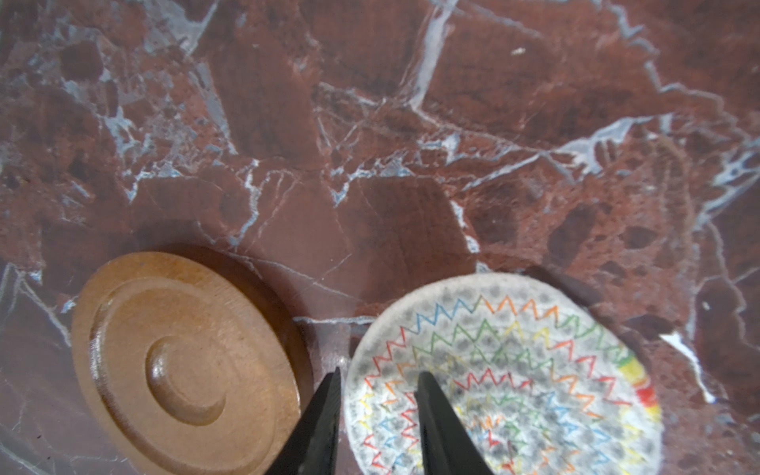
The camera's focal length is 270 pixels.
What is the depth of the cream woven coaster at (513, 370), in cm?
8.8
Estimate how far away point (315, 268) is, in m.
0.10
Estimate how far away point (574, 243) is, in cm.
8.4
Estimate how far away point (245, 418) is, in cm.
11.0
